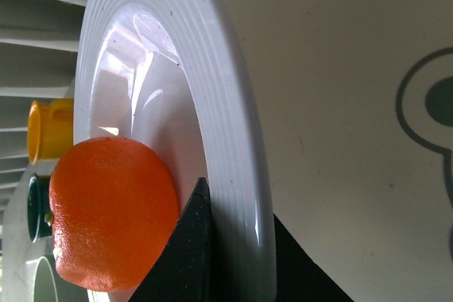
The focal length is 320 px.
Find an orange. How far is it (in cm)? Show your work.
Pixel: (113, 197)
Endpoints: (52, 219), (178, 208)
Size in the image = sqrt((178 - 52)**2 + (219 - 208)**2) = 126 px
Physical size ~ 5.5 cm
Depth = focal length * physical size / size in the image = 320 * 5.5 / 126 = 14.0 cm
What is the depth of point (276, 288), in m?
0.064
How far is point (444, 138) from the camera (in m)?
0.101
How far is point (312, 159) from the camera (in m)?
0.141
